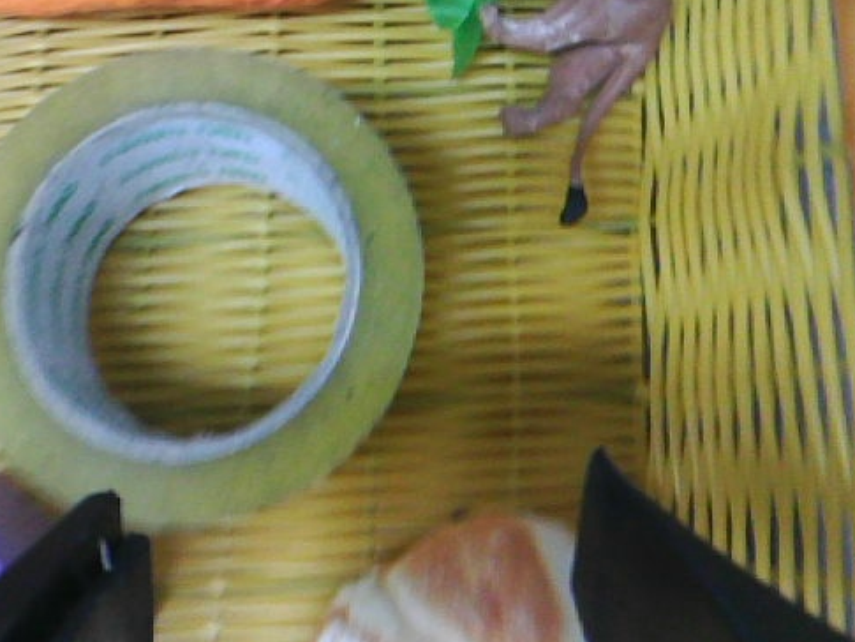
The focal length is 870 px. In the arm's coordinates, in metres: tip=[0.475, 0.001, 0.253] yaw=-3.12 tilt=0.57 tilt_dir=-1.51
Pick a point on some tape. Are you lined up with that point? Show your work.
Tape: pixel (182, 279)
Spot straight below the gripper: (371, 526)
Gap right in the picture ≈ -0.052 m
Gap up in the picture ≈ 0.071 m
Picture right, in the arm's axes = (cos(yaw), sin(yaw)) = (cos(-3.12), sin(-3.12)) = (-1.000, -0.022)
Picture up, in the arm's axes = (-sin(yaw), cos(yaw)) = (0.022, -1.000)
Move = gap right × picture right + gap up × picture up = -0.052 × (-1.000, -0.022) + 0.071 × (0.022, -1.000) = (0.054, -0.070) m
Target = tip + move = (0.475, 0.001) + (0.054, -0.070) = (0.529, -0.069) m
Distance to move = √(0.054² + (-0.070)²) = 0.088 m
Lined up (within 0.02 m)? 0.088 ≥ 0.02, so no
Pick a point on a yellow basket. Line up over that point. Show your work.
Yellow basket: pixel (734, 261)
Spot straight below the gripper: (371, 526)
Gap right in the picture ≈ 0.093 m
Gap up in the picture ≈ 0.064 m
Picture right, in the arm's axes = (cos(yaw), sin(yaw)) = (cos(-3.12), sin(-3.12)) = (-1.000, -0.022)
Picture up, in the arm's axes = (-sin(yaw), cos(yaw)) = (0.022, -1.000)
Move = gap right × picture right + gap up × picture up = 0.093 × (-1.000, -0.022) + 0.064 × (0.022, -1.000) = (-0.092, -0.066) m
Target = tip + move = (0.475, 0.001) + (-0.092, -0.066) = (0.383, -0.065) m
Distance to move = √((-0.092)² + (-0.066)²) = 0.113 m
Already lined up (within 0.02 m)? 0.113 ≥ 0.02, so no
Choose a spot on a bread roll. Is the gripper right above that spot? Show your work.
Bread roll: pixel (445, 641)
Spot straight below the gripper: (371, 526)
Gap right in the picture ≈ 0.016 m
Gap up in the picture ≈ -0.022 m
Picture right, in the arm's axes = (cos(yaw), sin(yaw)) = (cos(-3.12), sin(-3.12)) = (-1.000, -0.022)
Picture up, in the arm's axes = (-sin(yaw), cos(yaw)) = (0.022, -1.000)
Move = gap right × picture right + gap up × picture up = 0.016 × (-1.000, -0.022) + (-0.022) × (0.022, -1.000) = (-0.016, 0.022) m
Target = tip + move = (0.475, 0.001) + (-0.016, 0.022) = (0.459, 0.023) m
Distance to move = √((-0.016)² + 0.022²) = 0.027 m
Lined up (within 0.02 m)? 0.027 ≥ 0.02, so no
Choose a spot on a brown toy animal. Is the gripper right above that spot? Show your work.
Brown toy animal: pixel (593, 18)
Spot straight below the gripper: (371, 526)
Gap right in the picture ≈ 0.065 m
Gap up in the picture ≈ 0.135 m
Picture right, in the arm's axes = (cos(yaw), sin(yaw)) = (cos(-3.12), sin(-3.12)) = (-1.000, -0.022)
Picture up, in the arm's axes = (-sin(yaw), cos(yaw)) = (0.022, -1.000)
Move = gap right × picture right + gap up × picture up = 0.065 × (-1.000, -0.022) + 0.135 × (0.022, -1.000) = (-0.062, -0.136) m
Target = tip + move = (0.475, 0.001) + (-0.062, -0.136) = (0.413, -0.135) m
Distance to move = √((-0.062)² + (-0.136)²) = 0.149 m
Lined up (within 0.02 m)? 0.149 ≥ 0.02, so no
